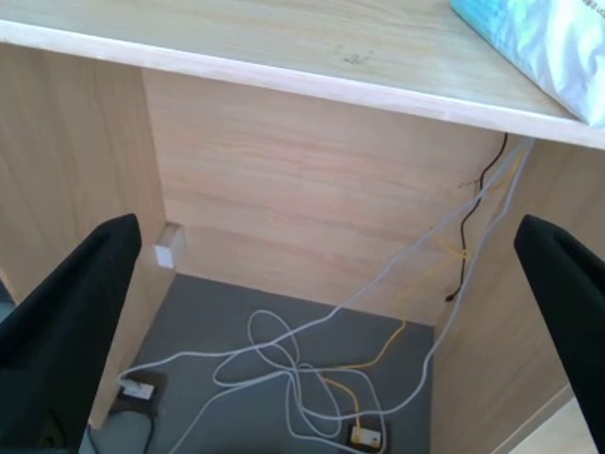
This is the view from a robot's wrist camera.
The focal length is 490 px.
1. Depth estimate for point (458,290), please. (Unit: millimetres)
1071 millimetres
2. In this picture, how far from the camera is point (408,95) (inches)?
13.0 inches
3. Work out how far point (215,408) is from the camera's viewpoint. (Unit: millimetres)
1076 millimetres
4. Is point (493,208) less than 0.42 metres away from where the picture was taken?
no
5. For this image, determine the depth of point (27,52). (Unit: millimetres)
594 millimetres
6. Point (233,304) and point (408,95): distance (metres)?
0.982 metres
